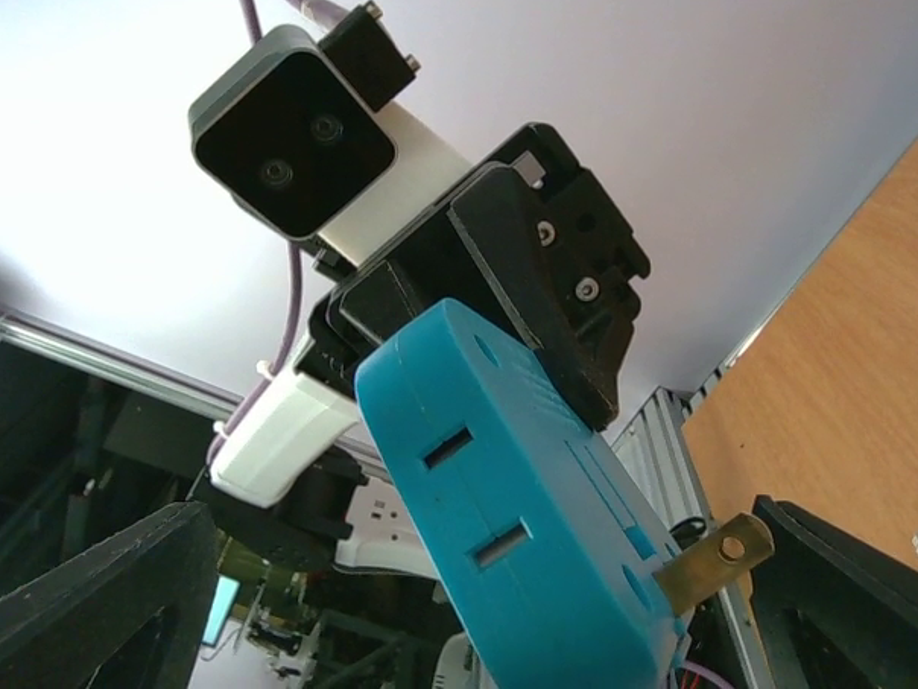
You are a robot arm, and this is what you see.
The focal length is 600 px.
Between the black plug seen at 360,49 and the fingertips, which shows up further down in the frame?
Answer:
The fingertips.
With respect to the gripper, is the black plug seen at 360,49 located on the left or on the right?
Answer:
Left.
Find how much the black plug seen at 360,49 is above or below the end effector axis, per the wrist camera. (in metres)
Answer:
Up: 0.068m.
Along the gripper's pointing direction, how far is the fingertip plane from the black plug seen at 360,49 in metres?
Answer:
0.101m.
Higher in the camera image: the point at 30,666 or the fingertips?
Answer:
The fingertips.
